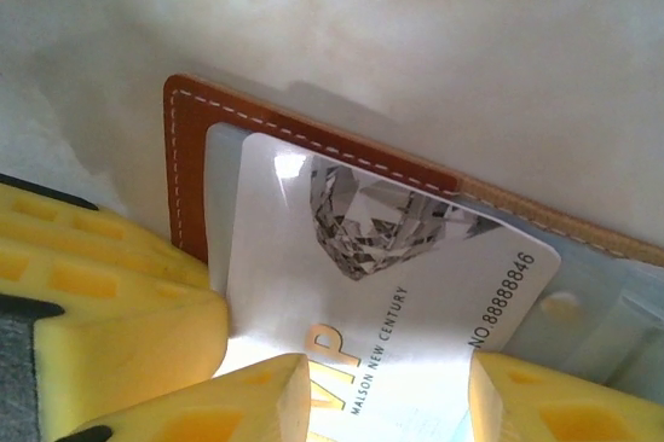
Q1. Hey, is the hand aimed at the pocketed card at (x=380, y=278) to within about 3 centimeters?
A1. Yes.

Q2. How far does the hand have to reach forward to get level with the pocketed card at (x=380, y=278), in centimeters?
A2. 0.5 centimeters.

